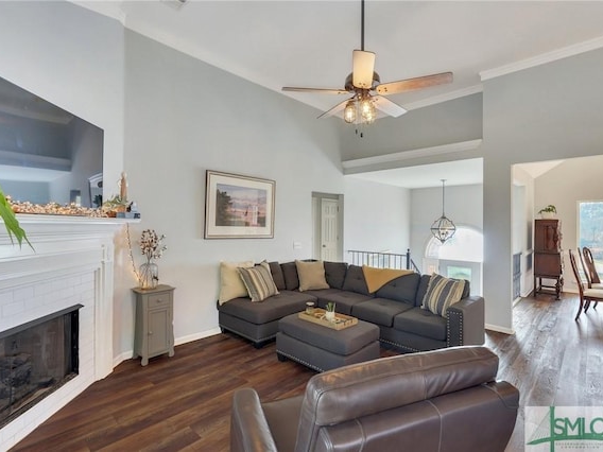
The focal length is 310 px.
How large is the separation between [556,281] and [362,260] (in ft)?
12.8

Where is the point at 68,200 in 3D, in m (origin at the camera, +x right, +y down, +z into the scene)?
(-1.79, -0.20, 2.32)

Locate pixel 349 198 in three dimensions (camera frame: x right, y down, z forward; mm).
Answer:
(1017, -575, 6574)

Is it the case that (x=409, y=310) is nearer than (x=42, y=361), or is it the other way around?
(x=42, y=361)

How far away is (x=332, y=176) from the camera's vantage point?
6127 mm

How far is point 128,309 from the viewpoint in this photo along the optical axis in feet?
10.9

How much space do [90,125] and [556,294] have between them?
8207 millimetres

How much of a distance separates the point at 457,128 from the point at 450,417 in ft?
17.1

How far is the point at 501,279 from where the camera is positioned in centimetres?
433

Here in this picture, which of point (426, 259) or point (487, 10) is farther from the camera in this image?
point (426, 259)

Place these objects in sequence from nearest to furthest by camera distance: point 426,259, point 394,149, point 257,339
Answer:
1. point 257,339
2. point 394,149
3. point 426,259

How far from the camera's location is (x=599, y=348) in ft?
12.0

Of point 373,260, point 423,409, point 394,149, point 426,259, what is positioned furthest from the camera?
point 426,259

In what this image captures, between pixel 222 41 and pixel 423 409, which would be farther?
pixel 222 41

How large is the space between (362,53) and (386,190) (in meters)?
5.64

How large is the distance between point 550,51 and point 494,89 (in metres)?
0.67

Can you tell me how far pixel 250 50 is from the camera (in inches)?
153

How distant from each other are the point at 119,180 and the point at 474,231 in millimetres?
8024

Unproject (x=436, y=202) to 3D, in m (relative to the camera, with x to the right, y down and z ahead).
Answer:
(3.63, -0.64, 8.40)

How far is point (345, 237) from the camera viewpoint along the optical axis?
21.2 feet

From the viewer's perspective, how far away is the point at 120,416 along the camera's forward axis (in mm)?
2306

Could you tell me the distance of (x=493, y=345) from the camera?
3824mm

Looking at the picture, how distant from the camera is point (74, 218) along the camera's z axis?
7.13 feet
